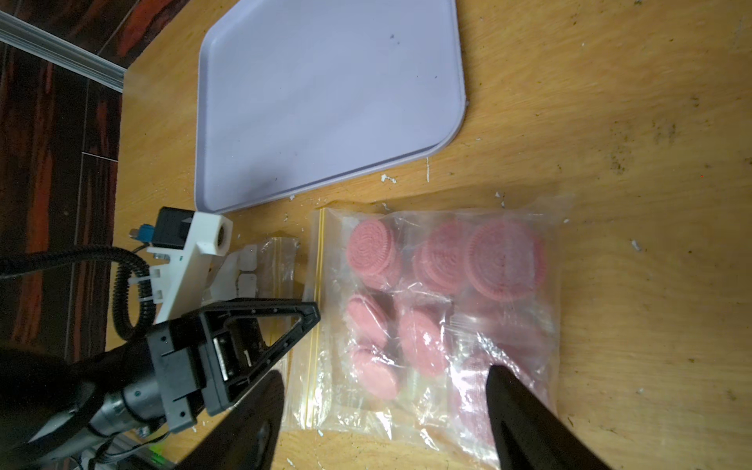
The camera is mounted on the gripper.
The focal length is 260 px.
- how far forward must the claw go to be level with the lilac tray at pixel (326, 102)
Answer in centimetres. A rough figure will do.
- About 24 centimetres.
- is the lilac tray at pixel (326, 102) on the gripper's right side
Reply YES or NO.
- NO
